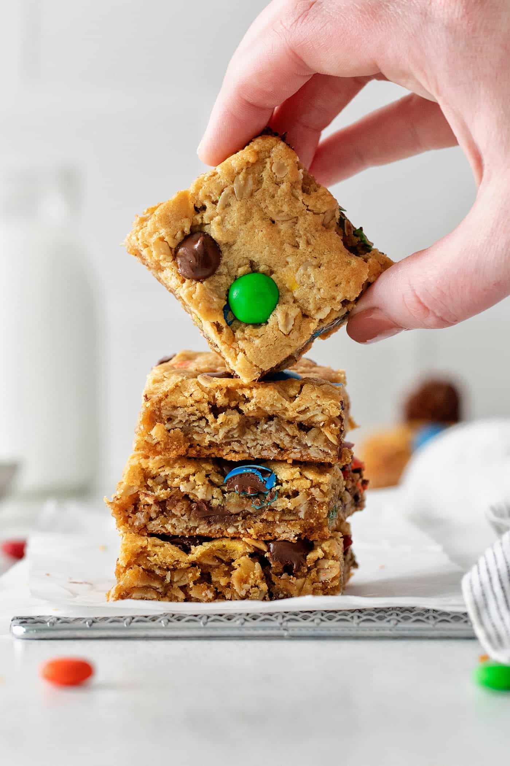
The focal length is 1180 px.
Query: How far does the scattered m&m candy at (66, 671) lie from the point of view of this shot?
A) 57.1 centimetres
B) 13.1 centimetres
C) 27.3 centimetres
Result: C)
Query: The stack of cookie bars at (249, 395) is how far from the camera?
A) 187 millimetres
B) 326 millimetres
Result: B)
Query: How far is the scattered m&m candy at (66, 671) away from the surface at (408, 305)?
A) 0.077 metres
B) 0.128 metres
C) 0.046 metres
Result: B)
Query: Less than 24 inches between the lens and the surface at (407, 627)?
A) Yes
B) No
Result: A)
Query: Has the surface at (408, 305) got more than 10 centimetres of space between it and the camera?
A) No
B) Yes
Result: B)
